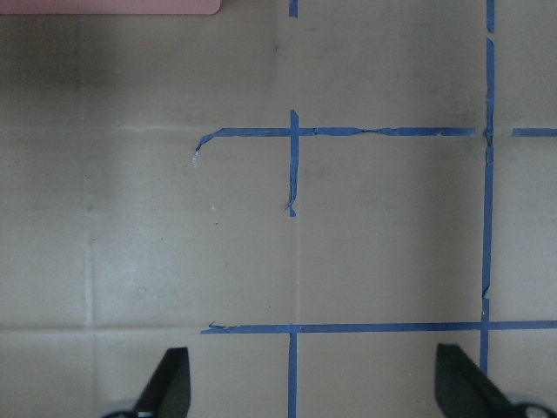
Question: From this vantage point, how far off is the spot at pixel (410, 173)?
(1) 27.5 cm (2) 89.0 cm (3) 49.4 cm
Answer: 3

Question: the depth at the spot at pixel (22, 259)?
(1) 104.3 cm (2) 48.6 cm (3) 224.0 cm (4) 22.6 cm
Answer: 2

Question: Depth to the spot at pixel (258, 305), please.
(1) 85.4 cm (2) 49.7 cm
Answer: 2

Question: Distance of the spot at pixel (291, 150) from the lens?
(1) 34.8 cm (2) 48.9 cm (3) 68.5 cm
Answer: 2

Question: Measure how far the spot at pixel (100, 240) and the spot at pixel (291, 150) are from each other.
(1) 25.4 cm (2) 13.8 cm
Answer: 1

